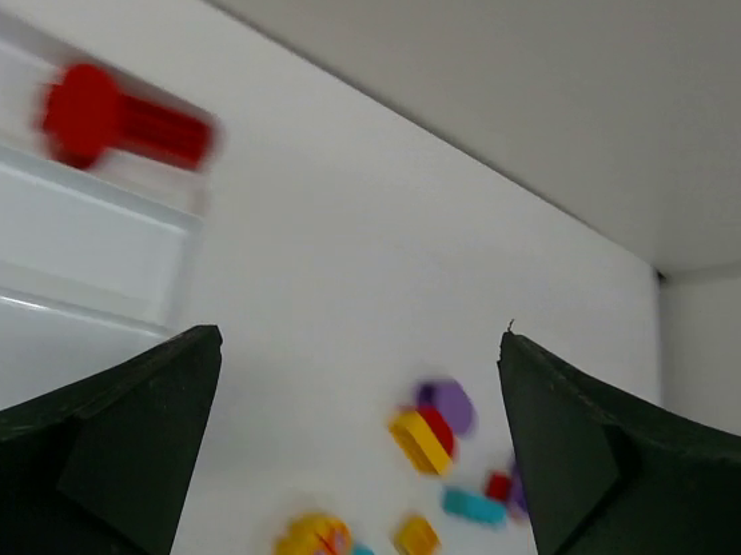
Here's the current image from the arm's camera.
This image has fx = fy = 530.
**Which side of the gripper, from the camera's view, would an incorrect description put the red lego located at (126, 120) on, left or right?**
Right

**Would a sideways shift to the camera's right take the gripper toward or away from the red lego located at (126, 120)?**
Away from

